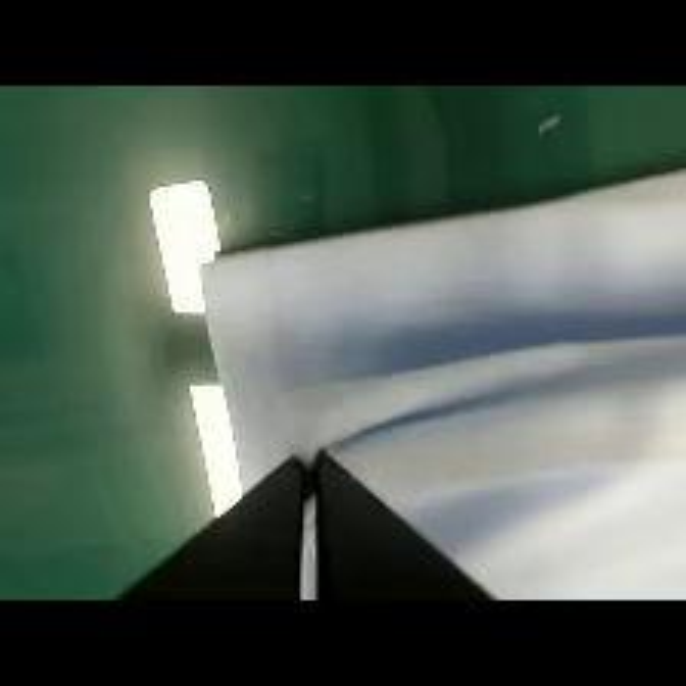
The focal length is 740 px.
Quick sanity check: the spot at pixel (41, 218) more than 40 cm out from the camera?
Nope
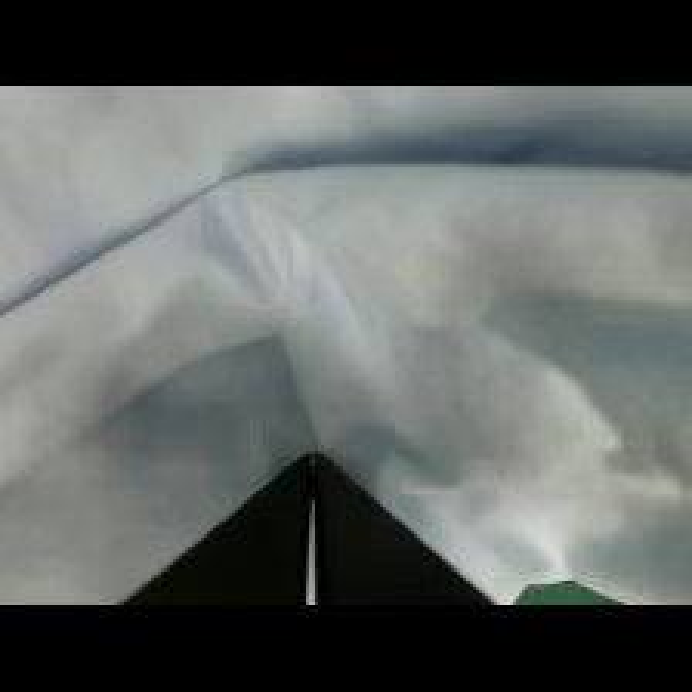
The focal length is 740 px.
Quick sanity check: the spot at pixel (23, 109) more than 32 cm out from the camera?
Nope
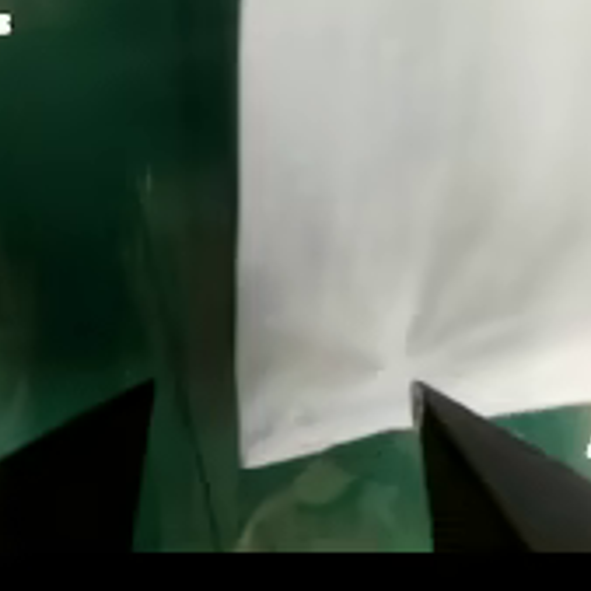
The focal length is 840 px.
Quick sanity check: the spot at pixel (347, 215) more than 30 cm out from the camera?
Nope
